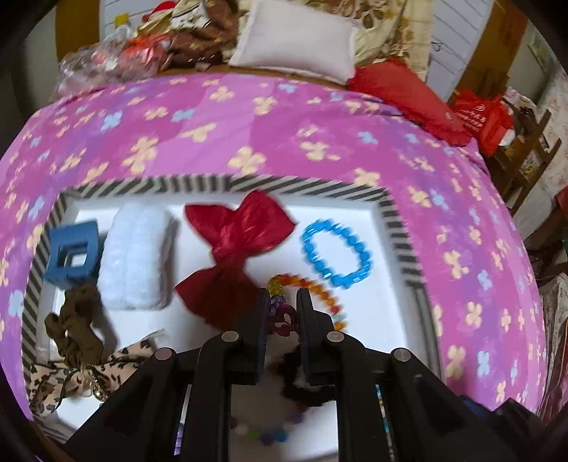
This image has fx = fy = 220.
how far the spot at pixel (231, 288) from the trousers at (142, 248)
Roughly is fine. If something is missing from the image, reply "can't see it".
can't see it

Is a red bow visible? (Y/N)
Y

